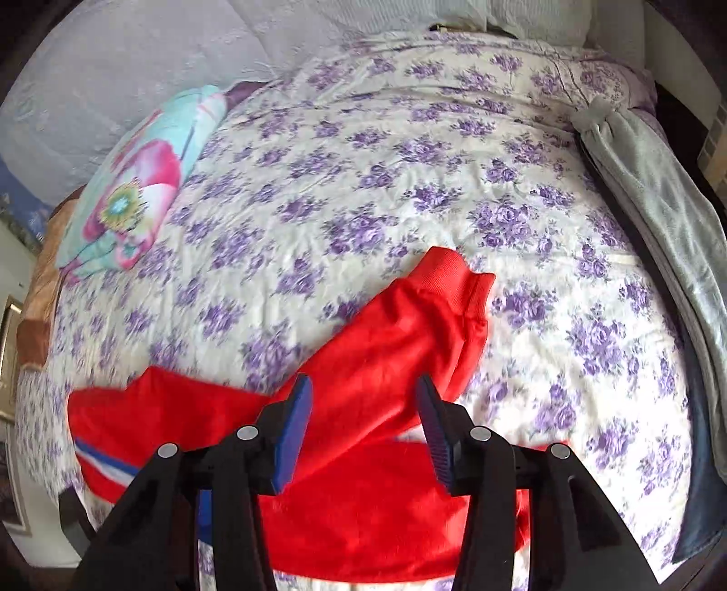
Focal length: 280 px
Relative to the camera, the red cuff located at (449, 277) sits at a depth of 230 millimeters.
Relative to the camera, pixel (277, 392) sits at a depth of 225 millimeters.
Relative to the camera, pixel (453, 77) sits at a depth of 319 millimeters.
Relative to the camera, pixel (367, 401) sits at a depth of 200 millimeters.
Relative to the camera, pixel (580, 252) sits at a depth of 233 millimeters.
